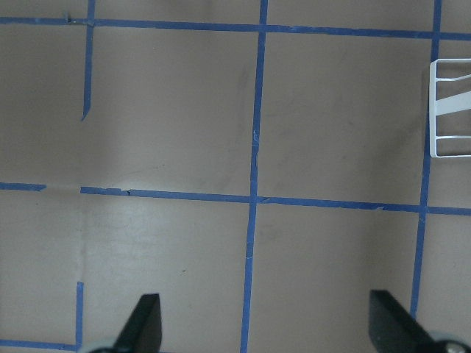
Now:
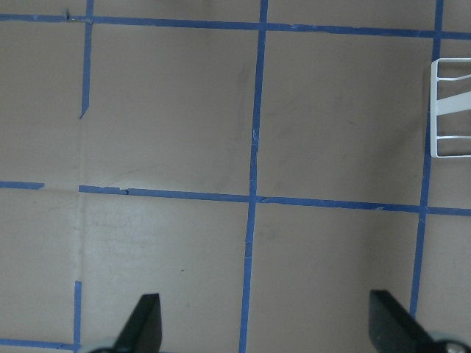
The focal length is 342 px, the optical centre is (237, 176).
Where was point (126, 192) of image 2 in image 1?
[128, 193]
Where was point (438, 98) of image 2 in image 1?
[437, 98]
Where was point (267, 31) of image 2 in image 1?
[267, 33]
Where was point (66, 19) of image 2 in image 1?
[67, 22]
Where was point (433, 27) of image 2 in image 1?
[432, 28]
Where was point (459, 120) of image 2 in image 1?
[458, 121]
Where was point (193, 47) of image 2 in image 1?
[193, 49]
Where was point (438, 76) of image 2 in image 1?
[437, 76]
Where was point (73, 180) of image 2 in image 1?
[75, 181]
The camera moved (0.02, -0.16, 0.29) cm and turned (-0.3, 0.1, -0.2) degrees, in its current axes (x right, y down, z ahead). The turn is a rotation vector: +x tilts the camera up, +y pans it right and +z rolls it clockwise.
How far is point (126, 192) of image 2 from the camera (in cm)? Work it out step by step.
In image 1: (128, 193)
Lens distortion: small
Corrected for the turn = (128, 193) rotated by (0.3, -0.1, 0.2) degrees = (127, 191)
Shift in x = 127 - 126 = 1 px, too small to triangulate
Depth by eye ≈ 49.3 cm
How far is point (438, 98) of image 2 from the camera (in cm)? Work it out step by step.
In image 1: (437, 98)
Lens distortion: small
Corrected for the turn = (437, 98) rotated by (0.3, -0.1, 0.2) degrees = (437, 97)
Shift in x = 437 - 438 = -1 px, too small to triangulate
Depth by eye ≈ 46.5 cm
